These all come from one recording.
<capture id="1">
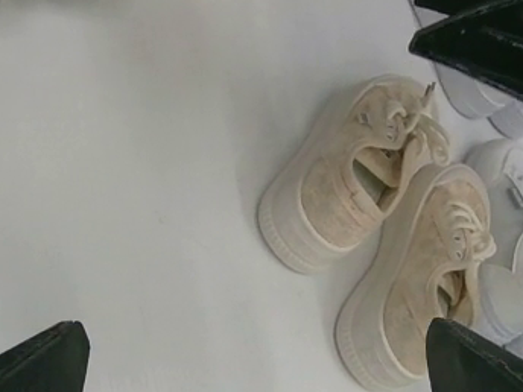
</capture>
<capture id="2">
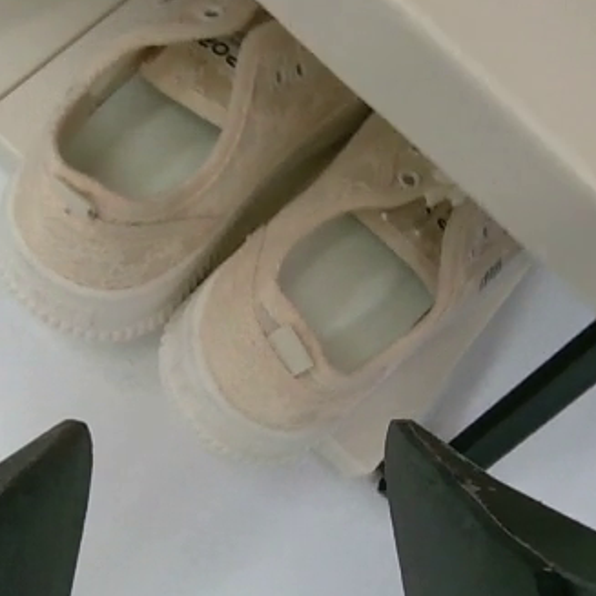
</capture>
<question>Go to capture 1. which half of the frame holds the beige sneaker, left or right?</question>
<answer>right</answer>
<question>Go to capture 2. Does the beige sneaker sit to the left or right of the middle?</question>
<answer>left</answer>
